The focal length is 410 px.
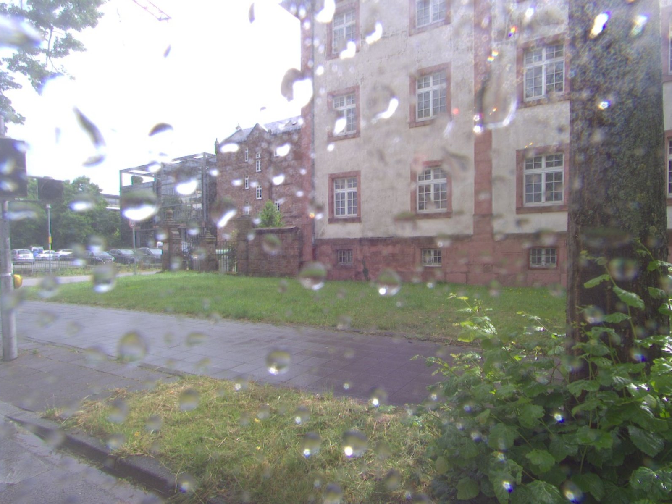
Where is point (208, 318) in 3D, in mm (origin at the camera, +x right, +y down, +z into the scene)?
(-2537, 1287, 8264)

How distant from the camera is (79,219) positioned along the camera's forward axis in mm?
72779

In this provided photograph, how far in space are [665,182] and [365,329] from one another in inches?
211

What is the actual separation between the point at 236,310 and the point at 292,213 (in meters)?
50.3

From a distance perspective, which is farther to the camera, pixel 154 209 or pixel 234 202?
pixel 154 209

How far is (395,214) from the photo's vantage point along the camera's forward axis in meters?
16.0

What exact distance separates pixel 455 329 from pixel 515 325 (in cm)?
93

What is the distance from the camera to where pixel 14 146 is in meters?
5.69

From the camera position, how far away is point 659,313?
5.52 feet

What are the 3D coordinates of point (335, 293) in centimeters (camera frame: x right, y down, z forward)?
(-2, 108, 1109)

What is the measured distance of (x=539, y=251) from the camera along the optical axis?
43.6 ft

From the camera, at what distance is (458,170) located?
14.6 metres

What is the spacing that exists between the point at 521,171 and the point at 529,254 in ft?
8.66

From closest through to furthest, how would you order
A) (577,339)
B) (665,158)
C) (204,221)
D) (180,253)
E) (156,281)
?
(665,158) → (577,339) → (156,281) → (180,253) → (204,221)

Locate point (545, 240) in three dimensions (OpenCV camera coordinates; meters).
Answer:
(6.68, -0.37, 13.00)

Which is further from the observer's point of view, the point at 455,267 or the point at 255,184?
the point at 255,184

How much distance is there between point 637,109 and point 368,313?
251 inches

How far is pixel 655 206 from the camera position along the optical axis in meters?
1.84

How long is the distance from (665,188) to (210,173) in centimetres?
7252

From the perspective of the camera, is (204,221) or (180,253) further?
(204,221)

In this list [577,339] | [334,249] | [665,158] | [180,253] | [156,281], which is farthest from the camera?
[180,253]

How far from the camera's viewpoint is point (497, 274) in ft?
45.3

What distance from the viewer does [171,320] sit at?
26.9 ft
